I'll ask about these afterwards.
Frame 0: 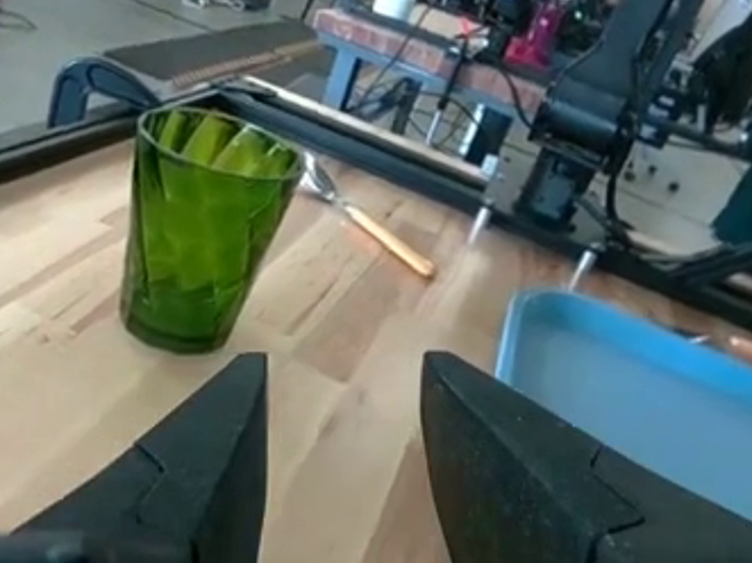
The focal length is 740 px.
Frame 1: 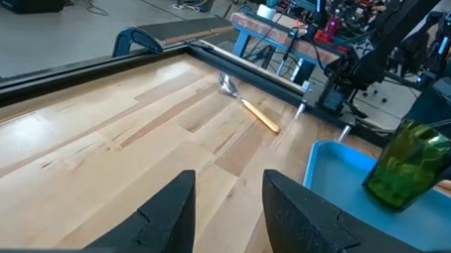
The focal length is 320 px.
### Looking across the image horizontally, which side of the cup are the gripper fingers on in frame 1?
left

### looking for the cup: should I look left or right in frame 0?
left

